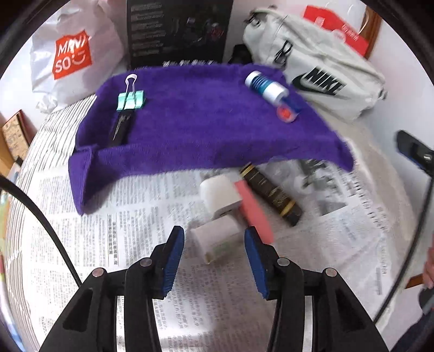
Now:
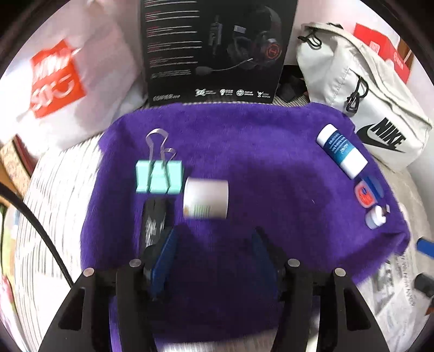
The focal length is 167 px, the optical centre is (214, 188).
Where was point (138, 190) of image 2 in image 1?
[118, 109]
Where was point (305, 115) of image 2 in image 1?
[235, 68]
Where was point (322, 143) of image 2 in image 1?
[248, 84]
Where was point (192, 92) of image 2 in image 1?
[160, 63]
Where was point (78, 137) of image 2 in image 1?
[81, 93]
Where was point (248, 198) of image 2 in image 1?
[181, 108]
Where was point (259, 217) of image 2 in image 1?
[185, 115]
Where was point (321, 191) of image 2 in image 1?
[239, 107]
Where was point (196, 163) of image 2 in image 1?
[154, 97]
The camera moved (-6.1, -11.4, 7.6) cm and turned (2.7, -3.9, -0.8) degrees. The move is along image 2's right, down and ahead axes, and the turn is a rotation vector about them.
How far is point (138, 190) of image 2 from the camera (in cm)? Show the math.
In image 1: (118, 109)
Lens distortion: too large to triangulate
Depth ≈ 14.0 cm
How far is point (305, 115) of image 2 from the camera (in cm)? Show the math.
In image 1: (235, 68)
Lens distortion: too large to triangulate
Depth ≈ 18.8 cm
